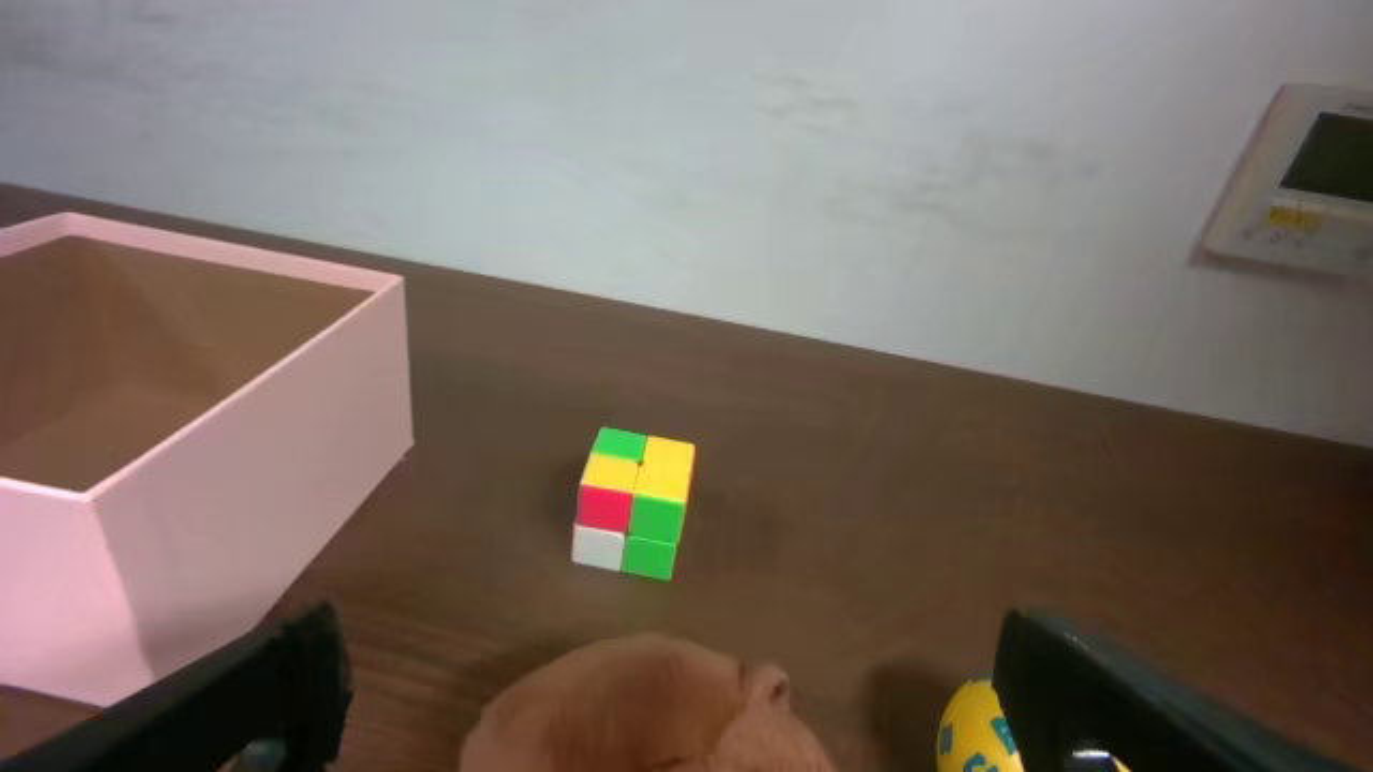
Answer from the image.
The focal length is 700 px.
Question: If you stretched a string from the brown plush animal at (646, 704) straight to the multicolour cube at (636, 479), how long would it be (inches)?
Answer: around 5.2 inches

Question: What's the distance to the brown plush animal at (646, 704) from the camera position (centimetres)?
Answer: around 20.4 centimetres

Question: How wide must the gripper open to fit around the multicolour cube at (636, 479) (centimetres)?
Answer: around 4.9 centimetres

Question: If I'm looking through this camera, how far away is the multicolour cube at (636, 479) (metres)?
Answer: around 0.327 metres

